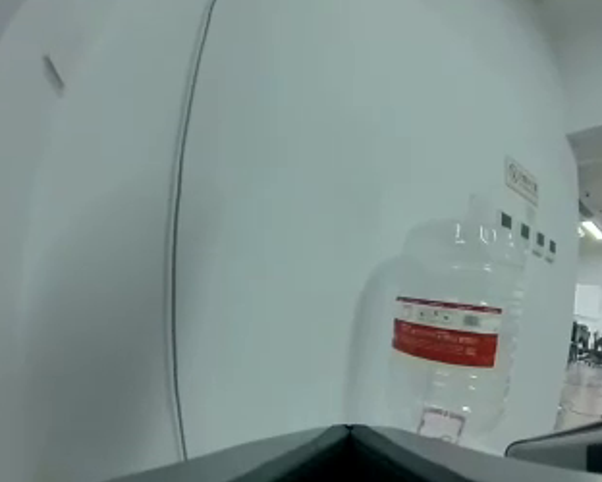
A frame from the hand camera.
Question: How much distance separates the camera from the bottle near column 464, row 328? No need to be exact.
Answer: 39 centimeters

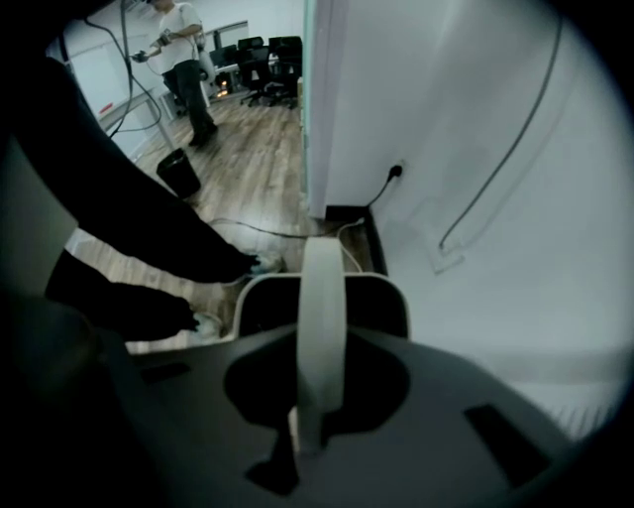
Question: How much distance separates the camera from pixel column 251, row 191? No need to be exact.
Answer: 81 centimeters

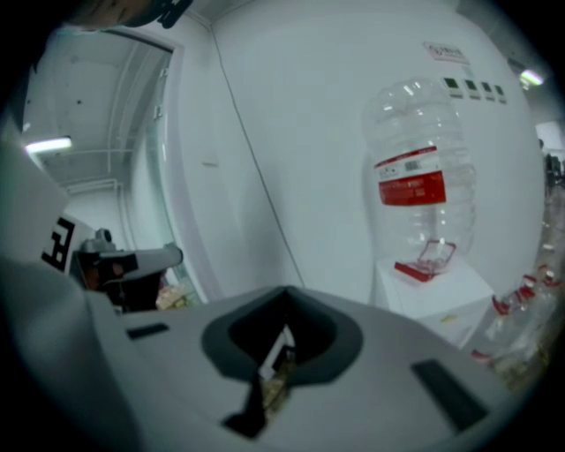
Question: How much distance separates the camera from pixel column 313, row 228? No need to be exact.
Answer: 51 centimeters

